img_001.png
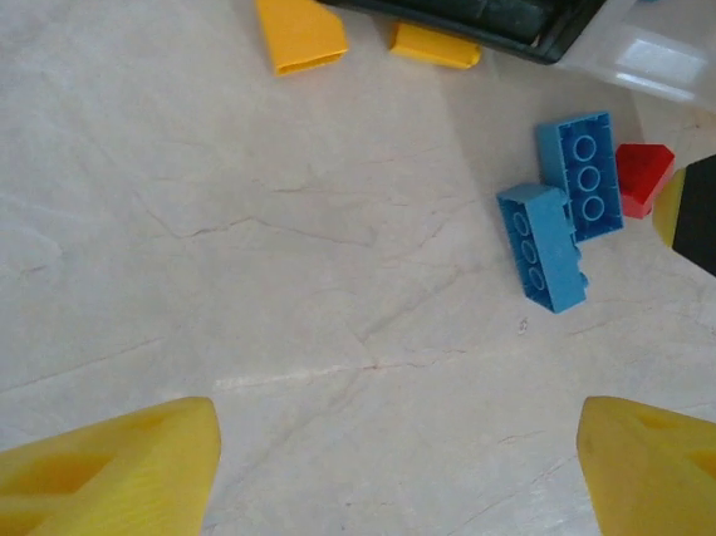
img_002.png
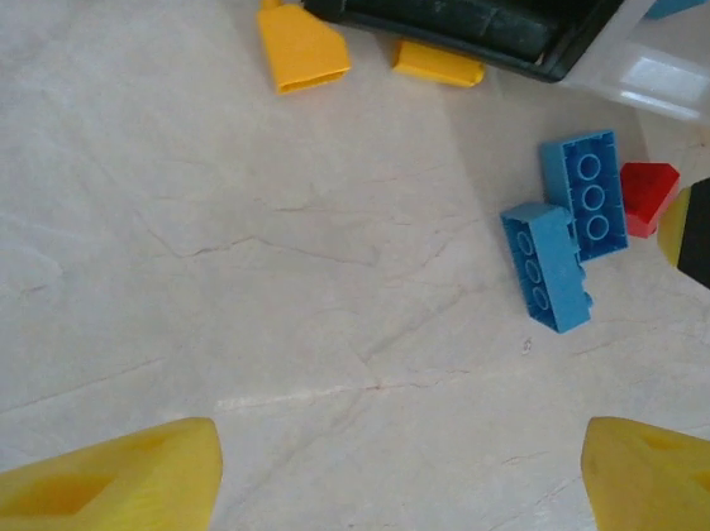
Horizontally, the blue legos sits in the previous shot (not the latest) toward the right.
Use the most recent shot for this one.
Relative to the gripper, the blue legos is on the right.
